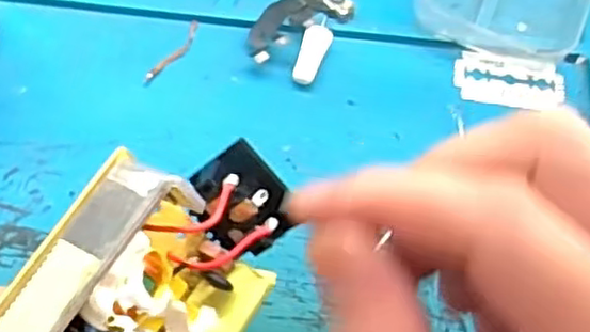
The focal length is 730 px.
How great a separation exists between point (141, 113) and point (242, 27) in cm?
5.5

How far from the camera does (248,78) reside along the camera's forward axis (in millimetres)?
285

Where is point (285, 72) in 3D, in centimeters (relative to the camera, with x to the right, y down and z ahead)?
(-0.4, -3.7, 28.7)

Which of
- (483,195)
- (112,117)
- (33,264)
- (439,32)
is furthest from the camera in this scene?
(439,32)

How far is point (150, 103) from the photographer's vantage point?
276 millimetres

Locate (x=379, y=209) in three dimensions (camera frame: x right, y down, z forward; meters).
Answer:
(0.017, 0.009, 0.158)

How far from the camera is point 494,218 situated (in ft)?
0.485

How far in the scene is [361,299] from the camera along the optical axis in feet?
0.515

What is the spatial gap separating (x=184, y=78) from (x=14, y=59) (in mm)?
67

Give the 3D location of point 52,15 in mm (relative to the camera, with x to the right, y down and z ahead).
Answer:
(-98, -61, 286)

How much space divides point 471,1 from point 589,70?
5.3cm

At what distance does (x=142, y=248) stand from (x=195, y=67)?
4.88 inches

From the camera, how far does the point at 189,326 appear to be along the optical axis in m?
0.201

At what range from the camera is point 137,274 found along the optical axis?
0.573 ft

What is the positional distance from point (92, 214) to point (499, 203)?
0.094 meters

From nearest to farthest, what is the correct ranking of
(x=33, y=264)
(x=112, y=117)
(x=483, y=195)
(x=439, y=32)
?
(x=483, y=195)
(x=33, y=264)
(x=112, y=117)
(x=439, y=32)

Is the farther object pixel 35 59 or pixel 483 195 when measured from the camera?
pixel 35 59

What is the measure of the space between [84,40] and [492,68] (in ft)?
0.534

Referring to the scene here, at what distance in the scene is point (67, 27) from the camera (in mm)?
285

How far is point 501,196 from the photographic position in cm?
14.9

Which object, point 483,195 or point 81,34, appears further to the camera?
point 81,34

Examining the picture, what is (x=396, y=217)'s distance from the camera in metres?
0.156

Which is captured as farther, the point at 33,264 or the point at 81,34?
the point at 81,34
